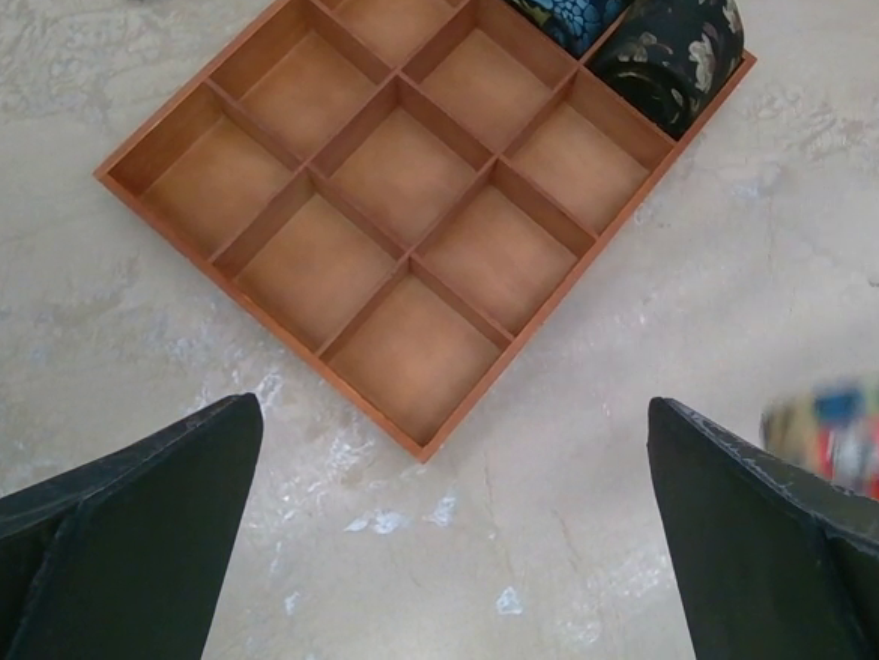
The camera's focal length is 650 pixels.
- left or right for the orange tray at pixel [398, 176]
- left
